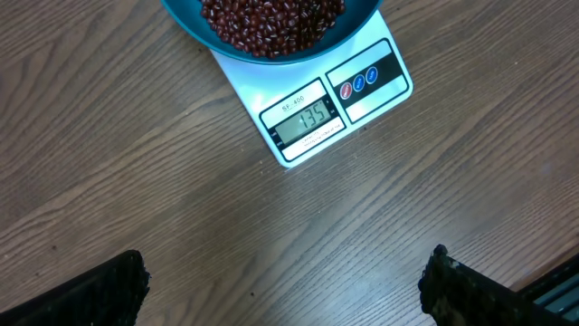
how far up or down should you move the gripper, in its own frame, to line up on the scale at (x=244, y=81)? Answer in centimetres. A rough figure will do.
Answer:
2 cm up
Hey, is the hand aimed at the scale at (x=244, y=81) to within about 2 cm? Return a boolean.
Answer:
False
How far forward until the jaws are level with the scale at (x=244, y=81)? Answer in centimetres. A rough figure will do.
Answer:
About 21 cm
